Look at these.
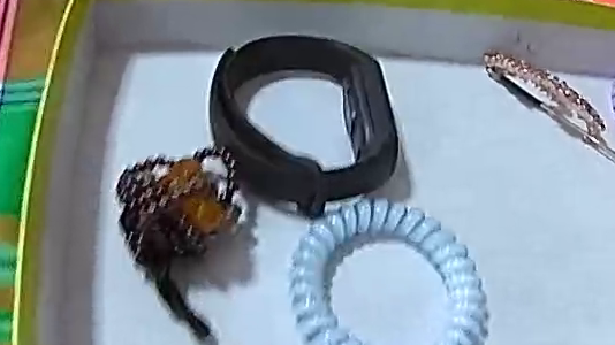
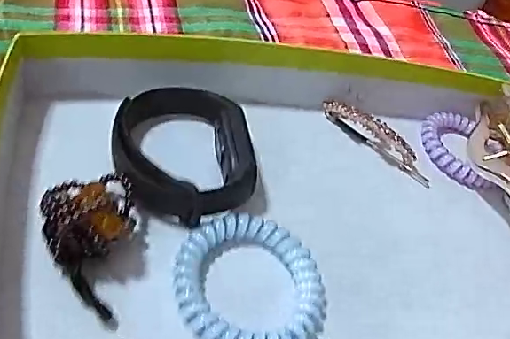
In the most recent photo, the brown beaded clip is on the right.
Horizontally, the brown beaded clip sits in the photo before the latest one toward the right.
